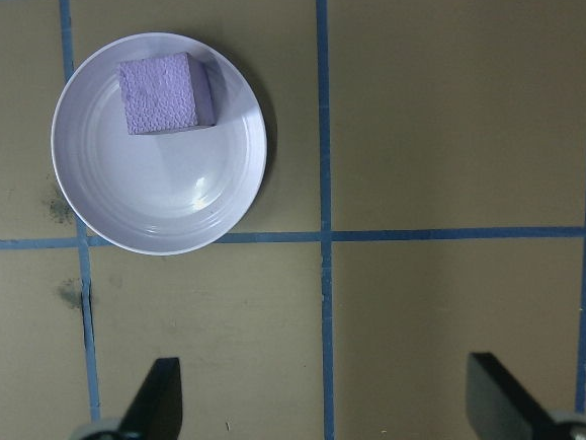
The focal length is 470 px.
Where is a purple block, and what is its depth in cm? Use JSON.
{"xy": [165, 90], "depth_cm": 38.0}
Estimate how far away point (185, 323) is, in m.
0.468
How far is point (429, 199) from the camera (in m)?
0.437
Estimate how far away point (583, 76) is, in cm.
41.5
